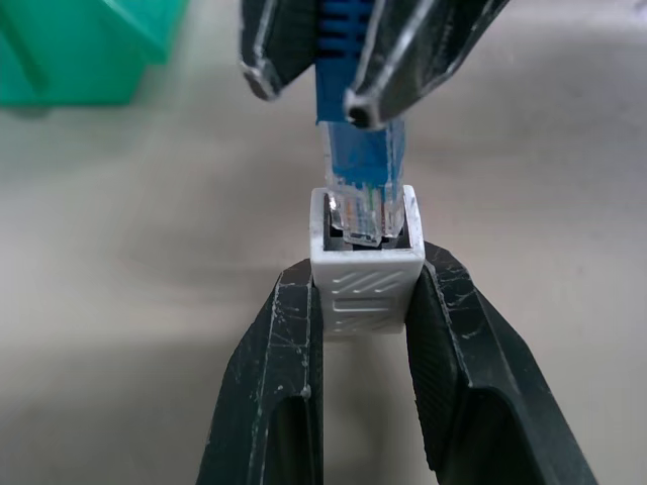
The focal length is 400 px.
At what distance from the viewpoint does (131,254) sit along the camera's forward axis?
120mm

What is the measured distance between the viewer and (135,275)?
0.115m

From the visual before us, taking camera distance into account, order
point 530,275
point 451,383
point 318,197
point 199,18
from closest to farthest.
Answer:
point 451,383 < point 318,197 < point 530,275 < point 199,18

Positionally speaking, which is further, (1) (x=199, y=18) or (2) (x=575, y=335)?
(1) (x=199, y=18)

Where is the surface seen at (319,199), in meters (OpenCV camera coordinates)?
(-0.001, -0.009, 0.085)

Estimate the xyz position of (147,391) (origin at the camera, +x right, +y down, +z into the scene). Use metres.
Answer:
(-0.042, 0.035, 0.095)

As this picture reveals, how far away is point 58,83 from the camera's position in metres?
0.156

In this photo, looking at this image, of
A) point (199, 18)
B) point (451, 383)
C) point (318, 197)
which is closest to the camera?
point (451, 383)

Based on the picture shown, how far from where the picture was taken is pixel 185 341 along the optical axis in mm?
102

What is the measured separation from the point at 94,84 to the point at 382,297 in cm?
14.8

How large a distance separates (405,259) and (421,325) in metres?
0.013

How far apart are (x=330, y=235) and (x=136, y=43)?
0.344 feet

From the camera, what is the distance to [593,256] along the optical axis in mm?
117

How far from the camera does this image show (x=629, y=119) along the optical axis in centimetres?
15.7

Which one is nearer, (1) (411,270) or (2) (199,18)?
(1) (411,270)

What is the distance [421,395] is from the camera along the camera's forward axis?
0.074m

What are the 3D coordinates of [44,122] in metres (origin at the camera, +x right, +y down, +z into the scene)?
(-0.114, -0.050, 0.161)

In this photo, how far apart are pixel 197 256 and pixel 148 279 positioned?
0.015m

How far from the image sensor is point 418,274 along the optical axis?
0.077 m

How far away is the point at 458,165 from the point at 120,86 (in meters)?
0.135

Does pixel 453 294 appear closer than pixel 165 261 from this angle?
Yes

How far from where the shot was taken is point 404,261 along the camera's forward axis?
0.075 metres

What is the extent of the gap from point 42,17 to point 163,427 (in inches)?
5.38
